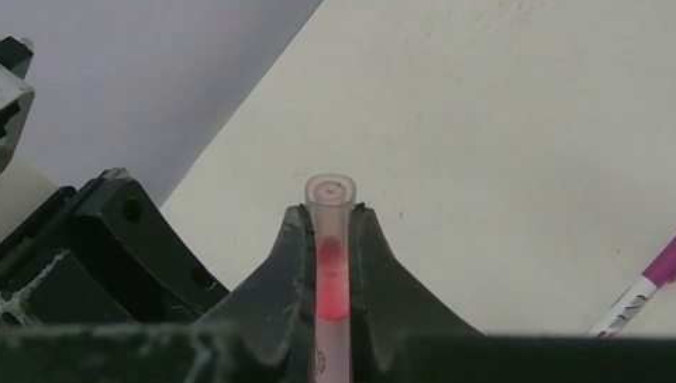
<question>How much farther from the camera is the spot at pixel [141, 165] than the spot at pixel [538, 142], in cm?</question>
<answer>Approximately 33.0 cm</answer>
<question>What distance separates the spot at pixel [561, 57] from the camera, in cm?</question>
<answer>Approximately 43.2 cm</answer>
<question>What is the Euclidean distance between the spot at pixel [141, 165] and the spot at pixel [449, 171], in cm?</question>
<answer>Approximately 43.6 cm</answer>
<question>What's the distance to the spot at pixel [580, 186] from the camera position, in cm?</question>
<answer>Approximately 37.3 cm</answer>
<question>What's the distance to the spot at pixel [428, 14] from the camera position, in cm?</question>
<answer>Approximately 54.9 cm</answer>
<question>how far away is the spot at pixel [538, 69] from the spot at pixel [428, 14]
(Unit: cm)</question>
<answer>Approximately 14.7 cm</answer>
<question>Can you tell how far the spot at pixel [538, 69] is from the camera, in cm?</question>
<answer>Approximately 43.9 cm</answer>
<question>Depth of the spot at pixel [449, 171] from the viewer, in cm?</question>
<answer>Approximately 44.1 cm</answer>
